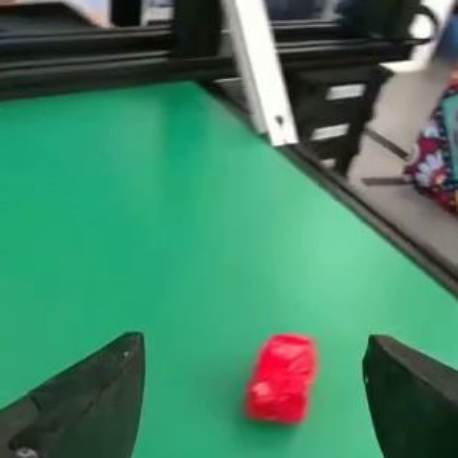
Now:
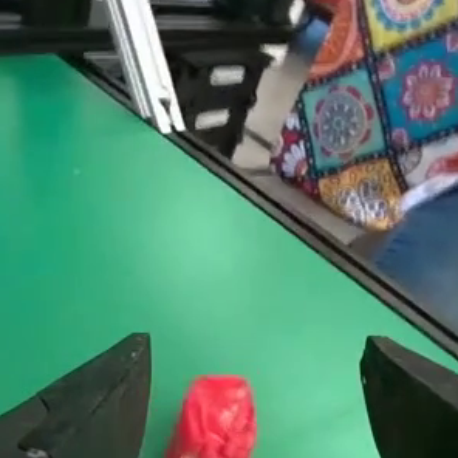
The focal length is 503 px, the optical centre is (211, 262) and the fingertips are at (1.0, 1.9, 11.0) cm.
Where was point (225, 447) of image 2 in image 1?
[288, 385]
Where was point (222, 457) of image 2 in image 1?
[286, 391]
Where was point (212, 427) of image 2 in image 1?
[280, 370]
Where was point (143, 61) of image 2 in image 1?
[261, 83]
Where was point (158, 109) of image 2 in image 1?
[273, 125]
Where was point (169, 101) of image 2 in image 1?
[284, 118]
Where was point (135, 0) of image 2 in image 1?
[257, 30]
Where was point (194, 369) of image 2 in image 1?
[272, 330]
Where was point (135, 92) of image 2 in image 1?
[253, 111]
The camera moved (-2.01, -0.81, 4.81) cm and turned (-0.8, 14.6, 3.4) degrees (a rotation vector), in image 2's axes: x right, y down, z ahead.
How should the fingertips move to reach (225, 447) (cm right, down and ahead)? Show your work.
In image 1: (288, 385)
Lens distortion: small
Corrected for the turn = (288, 385) rotated by (0.8, -14.6, -3.4) degrees = (166, 376)
Shift in y = 376 - 447 = -71 px
Pixels from centre = 376 - 262 = 114 px
Depth = (focal length × move down - pixels from centre × move ahead) / shift = (503 × (-0.81) - 114 × 4.81) / (-71) = (-407.43 - 548.34) / (-71) = -955.77 / (-71) = 13.5 cm
Right of the camera = (x - centre x) × depth / focal length = (225 - 211) × 13.5 / 503 = 0.4 cm
Down from the camera = (y - centre y) × depth / focal length = (447 - 262) × 13.5 / 503 = 5.0 cm
From the fingertips = (right, down, depth) - fingertips = (0.4, 5.0, 13.5) - (1.0, 1.9, 11.0) = (-0.6, 3.1, 2.5) cm
Between the fingers? no
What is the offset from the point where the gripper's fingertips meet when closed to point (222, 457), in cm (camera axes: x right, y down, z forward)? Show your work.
In image 1: (286, 391)
Lens distortion: small
Corrected for the turn = (286, 391) rotated by (0.8, -14.6, -3.4) degrees = (164, 382)
Shift in y = 382 - 457 = -75 px
Pixels from centre = 382 - 262 = 120 px
Depth = (focal length × move down - pixels from centre × move ahead) / shift = (503 × (-0.81) - 120 × 4.81) / (-75) = (-407.43 - 577.2) / (-75) = -984.63 / (-75) = 13.1 cm
Right of the camera = (x - centre x) × depth / focal length = (222 - 211) × 13.1 / 503 = 0.3 cm
Down from the camera = (y - centre y) × depth / focal length = (457 - 262) × 13.1 / 503 = 5.1 cm
From the fingertips = (right, down, depth) - fingertips = (0.3, 5.1, 13.1) - (1.0, 1.9, 11.0) = (-0.7, 3.2, 2.1) cm
Between the fingers? no
